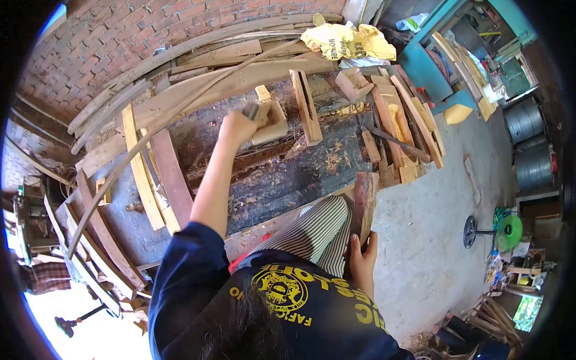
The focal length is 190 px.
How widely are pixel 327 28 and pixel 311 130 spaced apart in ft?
2.95

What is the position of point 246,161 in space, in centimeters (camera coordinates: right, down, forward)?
(-16.0, -7.1, 70.7)

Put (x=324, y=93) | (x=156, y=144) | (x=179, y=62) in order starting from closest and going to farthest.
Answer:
(x=156, y=144)
(x=324, y=93)
(x=179, y=62)

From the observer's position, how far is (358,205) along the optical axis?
408 millimetres

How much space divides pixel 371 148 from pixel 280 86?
1.140ft

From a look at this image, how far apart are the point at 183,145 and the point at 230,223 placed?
0.890 feet

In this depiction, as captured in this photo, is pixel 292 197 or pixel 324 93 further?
pixel 324 93

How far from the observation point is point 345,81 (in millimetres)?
529

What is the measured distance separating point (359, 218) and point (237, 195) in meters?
0.32

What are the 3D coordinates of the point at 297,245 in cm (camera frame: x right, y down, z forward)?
(2.7, 19.3, 53.1)

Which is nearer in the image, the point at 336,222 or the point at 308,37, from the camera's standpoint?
the point at 336,222

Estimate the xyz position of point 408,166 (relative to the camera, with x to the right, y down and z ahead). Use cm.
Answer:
(39.3, -4.5, 51.7)

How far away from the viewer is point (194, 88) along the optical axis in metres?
0.76

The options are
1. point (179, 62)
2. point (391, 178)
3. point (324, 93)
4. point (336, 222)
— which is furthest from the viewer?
point (179, 62)

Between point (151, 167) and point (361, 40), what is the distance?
1.49 meters

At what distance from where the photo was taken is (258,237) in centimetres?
112.7

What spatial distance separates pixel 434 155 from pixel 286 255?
25.16 inches

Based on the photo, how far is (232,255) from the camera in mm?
1074

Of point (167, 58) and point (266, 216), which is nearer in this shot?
point (266, 216)

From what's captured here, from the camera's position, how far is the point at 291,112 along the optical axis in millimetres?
546

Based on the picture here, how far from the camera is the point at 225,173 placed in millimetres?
368

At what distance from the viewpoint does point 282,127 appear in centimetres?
47.3

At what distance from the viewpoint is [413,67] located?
1219 millimetres
